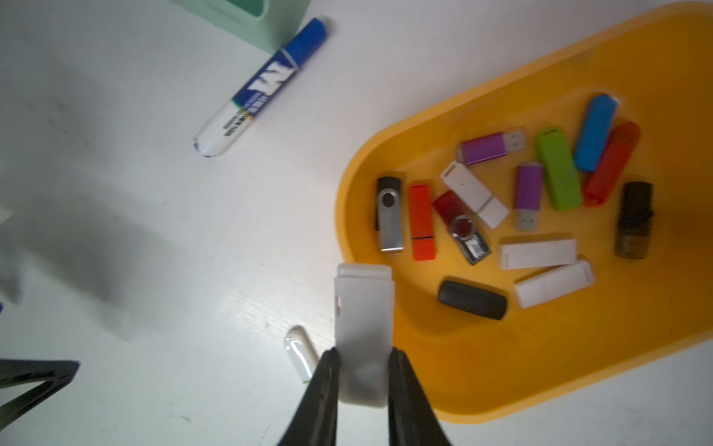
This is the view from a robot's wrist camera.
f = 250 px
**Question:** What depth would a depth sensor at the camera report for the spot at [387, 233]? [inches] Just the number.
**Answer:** 7.4

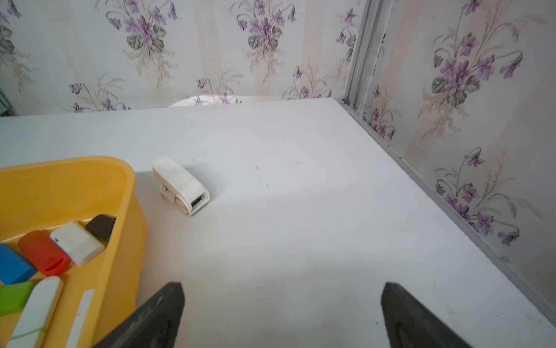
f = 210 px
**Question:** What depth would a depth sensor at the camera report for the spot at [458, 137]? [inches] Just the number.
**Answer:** 12.0

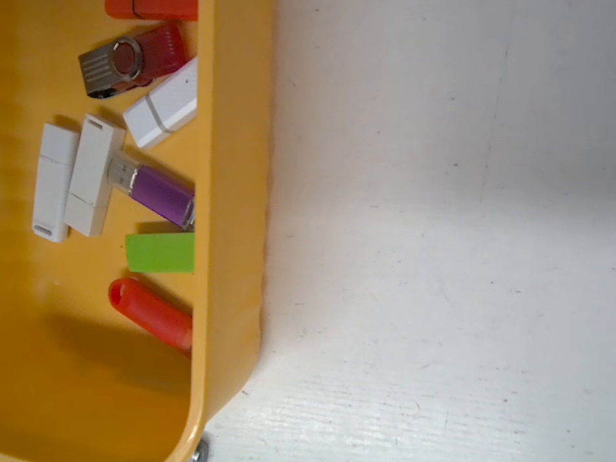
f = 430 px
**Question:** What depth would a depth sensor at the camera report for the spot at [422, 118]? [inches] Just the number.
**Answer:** 7.4

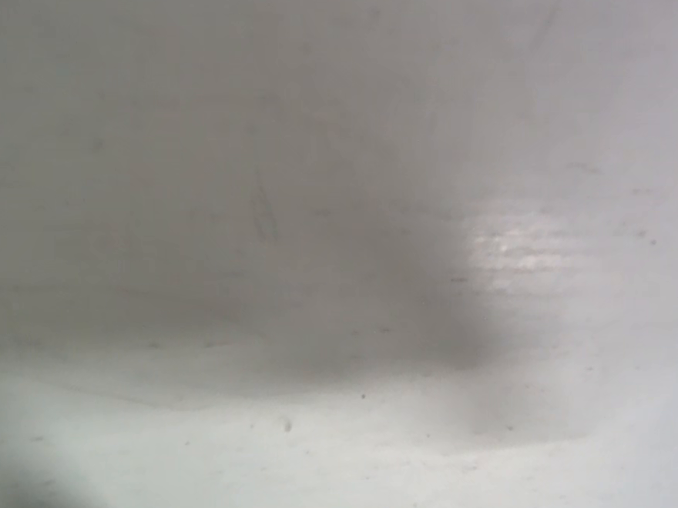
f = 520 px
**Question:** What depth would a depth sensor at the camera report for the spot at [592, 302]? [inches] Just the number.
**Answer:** 3.6

